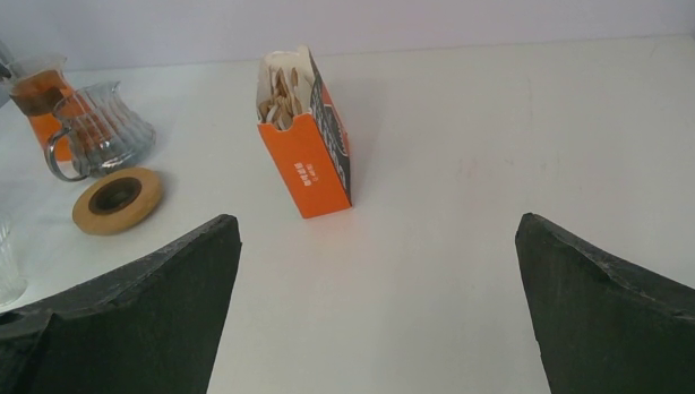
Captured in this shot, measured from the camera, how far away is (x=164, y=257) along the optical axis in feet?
0.355

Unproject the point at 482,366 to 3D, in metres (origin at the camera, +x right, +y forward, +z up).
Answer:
(0.103, 0.370, -0.128)

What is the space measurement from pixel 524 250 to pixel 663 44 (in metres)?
0.634

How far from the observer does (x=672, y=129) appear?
495mm

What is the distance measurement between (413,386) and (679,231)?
10.59 inches

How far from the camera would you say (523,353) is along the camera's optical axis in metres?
0.369

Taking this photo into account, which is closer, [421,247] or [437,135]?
[421,247]

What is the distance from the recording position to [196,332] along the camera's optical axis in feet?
0.386

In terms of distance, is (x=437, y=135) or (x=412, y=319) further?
(x=437, y=135)

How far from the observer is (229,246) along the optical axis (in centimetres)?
14.1

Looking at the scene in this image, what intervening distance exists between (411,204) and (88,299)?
430 millimetres

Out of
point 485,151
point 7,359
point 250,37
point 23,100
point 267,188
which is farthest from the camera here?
point 250,37

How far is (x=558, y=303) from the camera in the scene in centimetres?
11.3

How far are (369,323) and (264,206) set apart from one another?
0.639 ft

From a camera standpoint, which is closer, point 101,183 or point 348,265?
point 348,265

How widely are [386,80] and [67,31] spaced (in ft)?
1.908

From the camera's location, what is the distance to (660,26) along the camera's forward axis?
24.34 inches

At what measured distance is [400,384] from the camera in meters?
0.377

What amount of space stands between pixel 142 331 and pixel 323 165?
384 mm

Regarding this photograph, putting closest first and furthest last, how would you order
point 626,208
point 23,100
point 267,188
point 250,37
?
point 626,208
point 267,188
point 23,100
point 250,37

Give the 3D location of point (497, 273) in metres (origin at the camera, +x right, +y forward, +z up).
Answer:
(0.131, 0.423, -0.067)

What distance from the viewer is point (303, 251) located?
48.9 centimetres

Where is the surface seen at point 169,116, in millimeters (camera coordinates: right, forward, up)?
(-259, 726, 119)
